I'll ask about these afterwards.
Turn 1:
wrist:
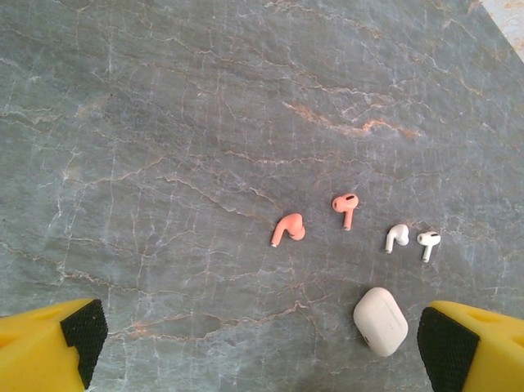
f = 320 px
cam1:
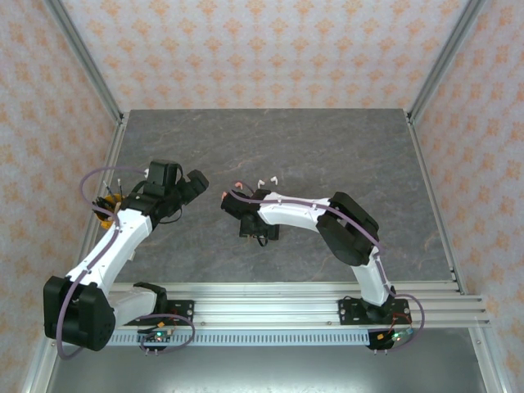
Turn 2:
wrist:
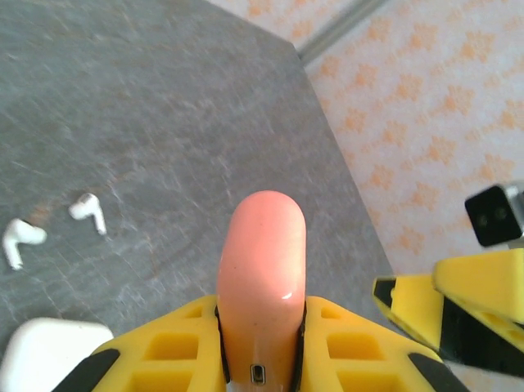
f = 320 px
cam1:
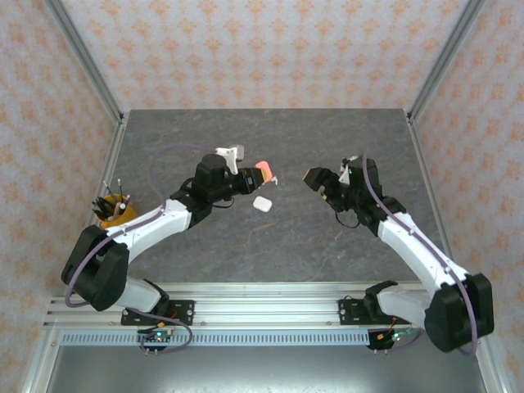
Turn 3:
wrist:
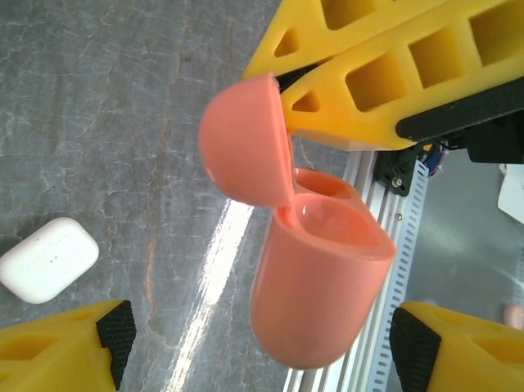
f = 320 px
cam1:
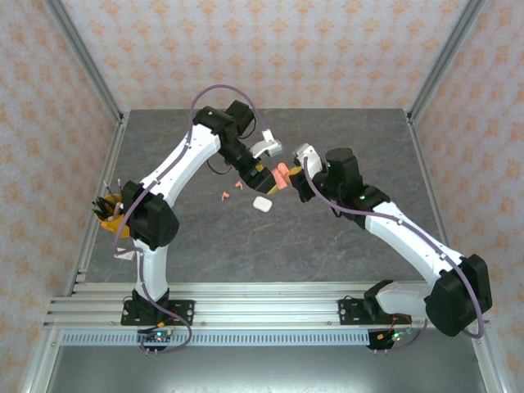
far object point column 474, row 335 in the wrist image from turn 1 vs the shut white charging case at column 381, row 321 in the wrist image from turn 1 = the shut white charging case at column 381, row 321 in the wrist image from turn 1
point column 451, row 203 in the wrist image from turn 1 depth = 37.7 cm
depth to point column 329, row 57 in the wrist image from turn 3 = 7.0 cm
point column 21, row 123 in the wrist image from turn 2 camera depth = 25.2 cm
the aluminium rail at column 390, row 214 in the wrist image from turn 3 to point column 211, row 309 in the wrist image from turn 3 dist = 28.7 cm
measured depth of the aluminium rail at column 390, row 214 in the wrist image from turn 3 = 45.3 cm
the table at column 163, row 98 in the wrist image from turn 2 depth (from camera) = 37.2 cm
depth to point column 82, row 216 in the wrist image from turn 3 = 25.5 cm
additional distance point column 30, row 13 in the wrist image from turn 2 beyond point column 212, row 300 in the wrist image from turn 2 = 21.1 cm
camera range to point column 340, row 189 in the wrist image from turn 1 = 29.5 cm
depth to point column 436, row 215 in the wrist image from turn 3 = 51.6 cm
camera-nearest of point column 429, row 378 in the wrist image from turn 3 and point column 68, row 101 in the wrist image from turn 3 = point column 429, row 378 in the wrist image from turn 3
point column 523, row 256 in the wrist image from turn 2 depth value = 14.8 cm
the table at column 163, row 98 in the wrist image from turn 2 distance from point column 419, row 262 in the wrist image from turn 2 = 57.7 cm
